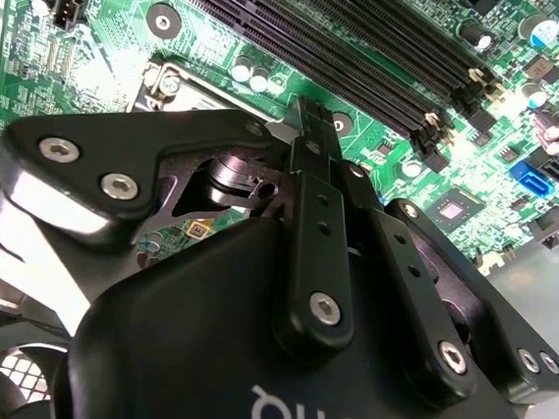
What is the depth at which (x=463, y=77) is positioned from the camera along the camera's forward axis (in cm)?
13.5

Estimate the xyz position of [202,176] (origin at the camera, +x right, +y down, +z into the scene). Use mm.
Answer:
(-24, -10, 120)

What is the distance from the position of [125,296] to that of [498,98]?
5.07 inches

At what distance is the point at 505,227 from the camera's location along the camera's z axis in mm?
192

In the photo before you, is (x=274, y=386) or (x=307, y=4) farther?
(x=307, y=4)

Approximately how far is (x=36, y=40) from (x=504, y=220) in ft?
0.711

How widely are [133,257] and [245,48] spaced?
0.094 meters

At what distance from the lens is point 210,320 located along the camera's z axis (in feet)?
0.214

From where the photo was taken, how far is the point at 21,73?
150mm

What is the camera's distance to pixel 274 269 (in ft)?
0.269

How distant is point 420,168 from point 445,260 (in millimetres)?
65

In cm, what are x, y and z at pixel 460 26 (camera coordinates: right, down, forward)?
(6.1, -6.2, 13.0)

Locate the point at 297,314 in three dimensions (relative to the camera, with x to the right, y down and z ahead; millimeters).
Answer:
(3, 18, 67)

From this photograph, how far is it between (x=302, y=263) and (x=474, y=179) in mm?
129

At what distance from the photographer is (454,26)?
0.427 feet

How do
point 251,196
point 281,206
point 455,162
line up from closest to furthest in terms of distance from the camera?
point 281,206 < point 251,196 < point 455,162

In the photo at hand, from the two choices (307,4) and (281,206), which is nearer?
(281,206)

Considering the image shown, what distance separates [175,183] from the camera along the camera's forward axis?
0.337ft

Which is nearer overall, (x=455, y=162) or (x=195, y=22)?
(x=195, y=22)

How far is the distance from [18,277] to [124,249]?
0.025 meters

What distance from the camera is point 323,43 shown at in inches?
5.20

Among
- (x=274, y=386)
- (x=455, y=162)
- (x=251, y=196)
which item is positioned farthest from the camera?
(x=455, y=162)

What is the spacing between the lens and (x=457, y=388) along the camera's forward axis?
0.230 ft
